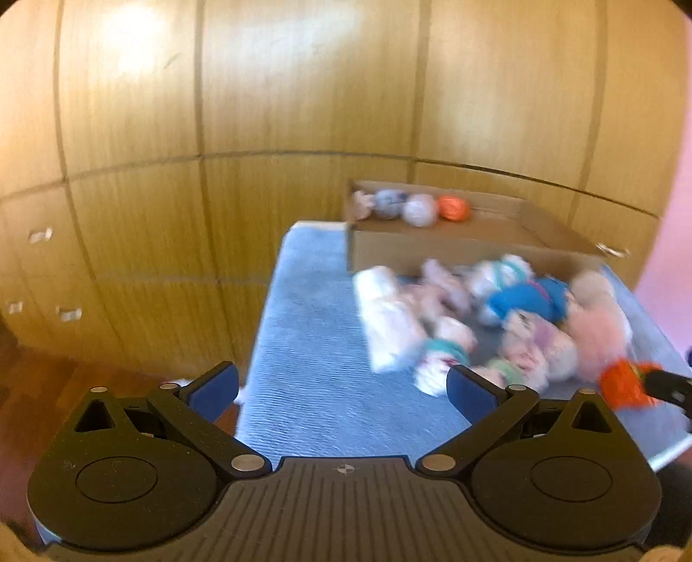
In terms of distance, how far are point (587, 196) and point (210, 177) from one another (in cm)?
71.5

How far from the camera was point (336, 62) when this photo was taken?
39.9 cm

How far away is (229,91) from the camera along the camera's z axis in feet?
1.376

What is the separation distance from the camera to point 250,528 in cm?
4.1

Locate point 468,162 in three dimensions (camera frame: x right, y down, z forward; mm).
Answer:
(209, -212, 482)

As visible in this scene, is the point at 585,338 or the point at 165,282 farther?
the point at 165,282

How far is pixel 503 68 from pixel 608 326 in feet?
1.397

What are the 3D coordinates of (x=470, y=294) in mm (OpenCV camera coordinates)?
(116, 5, 278)

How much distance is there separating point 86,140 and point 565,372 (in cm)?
80.0

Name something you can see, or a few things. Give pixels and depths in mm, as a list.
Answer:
- cardboard box (432, 248): 309 mm
- blue mat (311, 346): 260 mm

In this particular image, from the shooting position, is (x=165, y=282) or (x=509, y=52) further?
(x=165, y=282)

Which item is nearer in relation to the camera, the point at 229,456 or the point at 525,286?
the point at 229,456

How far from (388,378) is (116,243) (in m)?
0.637

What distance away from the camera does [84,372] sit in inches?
28.97

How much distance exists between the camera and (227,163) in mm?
490

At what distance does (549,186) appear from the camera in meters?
0.487

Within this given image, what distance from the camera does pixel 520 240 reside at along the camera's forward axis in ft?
1.457

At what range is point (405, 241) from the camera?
30.7 cm
